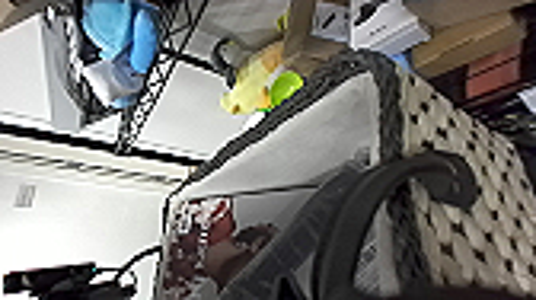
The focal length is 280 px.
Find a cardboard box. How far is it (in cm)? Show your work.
Pixel: (461, 43)
Opposite edges: (461, 26), (475, 59)
Size in the image = √((475 - 461)² + (59 - 26)²) = 36 px
True size ≈ 3.8 cm
Depth = focal length · true size / size in the image = 280 · 3.8 / 36 = 29.6 cm
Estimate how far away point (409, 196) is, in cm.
12.7
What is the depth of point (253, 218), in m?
0.331
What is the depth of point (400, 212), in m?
0.128
